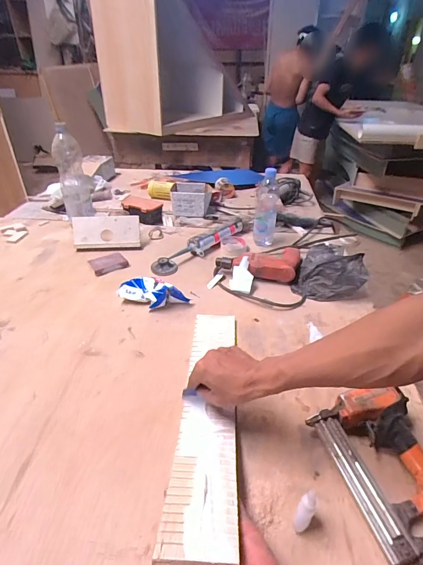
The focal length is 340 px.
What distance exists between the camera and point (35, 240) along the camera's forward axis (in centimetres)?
105.3

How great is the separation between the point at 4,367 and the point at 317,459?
0.588 m

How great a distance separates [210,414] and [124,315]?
1.086ft

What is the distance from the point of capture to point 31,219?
117.4 centimetres

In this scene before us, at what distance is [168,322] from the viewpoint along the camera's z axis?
779 millimetres

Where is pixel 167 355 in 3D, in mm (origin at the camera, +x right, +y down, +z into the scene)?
(-91, 151, 702)

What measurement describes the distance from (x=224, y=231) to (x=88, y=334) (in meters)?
0.529

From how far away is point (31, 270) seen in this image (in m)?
0.917

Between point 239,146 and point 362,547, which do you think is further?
point 239,146

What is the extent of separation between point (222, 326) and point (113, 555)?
1.441 ft

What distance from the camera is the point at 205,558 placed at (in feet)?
1.138

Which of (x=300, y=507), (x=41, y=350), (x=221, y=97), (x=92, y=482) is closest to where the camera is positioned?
(x=300, y=507)

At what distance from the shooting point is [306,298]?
85.1cm

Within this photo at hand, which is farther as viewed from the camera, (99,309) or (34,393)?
(99,309)

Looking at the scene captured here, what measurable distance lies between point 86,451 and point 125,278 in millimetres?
456

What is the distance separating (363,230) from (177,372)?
8.045 ft

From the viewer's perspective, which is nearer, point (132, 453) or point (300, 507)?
point (300, 507)

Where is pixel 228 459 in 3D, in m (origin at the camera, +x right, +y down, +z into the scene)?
(0.025, 0.254, 0.488)

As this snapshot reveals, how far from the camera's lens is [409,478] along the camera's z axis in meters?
0.500

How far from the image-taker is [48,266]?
94.3cm

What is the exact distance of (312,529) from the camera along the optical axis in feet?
1.473

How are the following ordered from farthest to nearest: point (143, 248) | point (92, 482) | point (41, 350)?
point (143, 248) → point (41, 350) → point (92, 482)

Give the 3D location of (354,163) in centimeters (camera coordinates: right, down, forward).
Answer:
(109.2, -90.1, 257.7)
